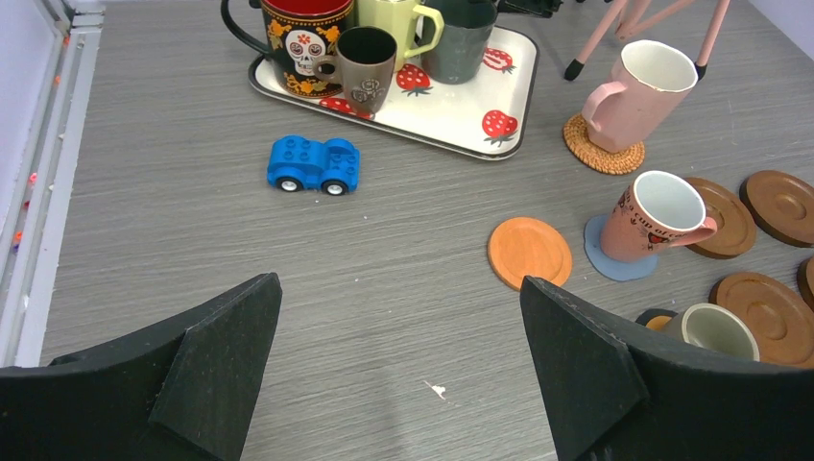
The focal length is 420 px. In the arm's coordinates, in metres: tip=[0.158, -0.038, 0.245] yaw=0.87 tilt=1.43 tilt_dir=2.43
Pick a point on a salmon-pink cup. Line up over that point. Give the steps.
Salmon-pink cup: at (671, 221)
Spot straight below the gripper: (373, 402)
Error right in the image ≈ 0.280 m
Error up in the image ≈ 0.158 m
Image right, in the arm's axes = (cos(yaw), sin(yaw)) = (cos(0.87), sin(0.87)) = (0.645, 0.764)
Image up, in the arm's axes = (-sin(yaw), cos(yaw)) = (-0.764, 0.645)
Move = error right · image right + error up · image up = 0.280 · (0.645, 0.764) + 0.158 · (-0.764, 0.645) = (0.060, 0.316) m
New position = tip + move = (0.158, -0.038) + (0.060, 0.316) = (0.218, 0.278) m
Length of the move = √(0.060² + 0.316²) = 0.322 m
Lined up before moving (within 0.02 m)? 0.322 ≥ 0.02, so no
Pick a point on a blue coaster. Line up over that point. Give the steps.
Blue coaster: at (620, 271)
Spot straight below the gripper: (373, 402)
Error right in the image ≈ 0.258 m
Error up in the image ≈ 0.135 m
Image right, in the arm's axes = (cos(yaw), sin(yaw)) = (cos(0.87), sin(0.87)) = (0.645, 0.764)
Image up, in the arm's axes = (-sin(yaw), cos(yaw)) = (-0.764, 0.645)
Move = error right · image right + error up · image up = 0.258 · (0.645, 0.764) + 0.135 · (-0.764, 0.645) = (0.063, 0.284) m
New position = tip + move = (0.158, -0.038) + (0.063, 0.284) = (0.221, 0.246) m
Length of the move = √(0.063² + 0.284²) = 0.291 m
Lined up before moving (within 0.02 m)? 0.291 ≥ 0.02, so no
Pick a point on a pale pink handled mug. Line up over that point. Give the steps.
Pale pink handled mug: at (632, 103)
Spot straight below the gripper: (373, 402)
Error right in the image ≈ 0.262 m
Error up in the image ≈ 0.291 m
Image right, in the arm's axes = (cos(yaw), sin(yaw)) = (cos(0.87), sin(0.87)) = (0.645, 0.764)
Image up, in the arm's axes = (-sin(yaw), cos(yaw)) = (-0.764, 0.645)
Move = error right · image right + error up · image up = 0.262 · (0.645, 0.764) + 0.291 · (-0.764, 0.645) = (-0.053, 0.388) m
New position = tip + move = (0.158, -0.038) + (-0.053, 0.388) = (0.105, 0.350) m
Length of the move = √((-0.053)² + 0.388²) = 0.392 m
Lined up before moving (within 0.02 m)? 0.392 ≥ 0.02, so no
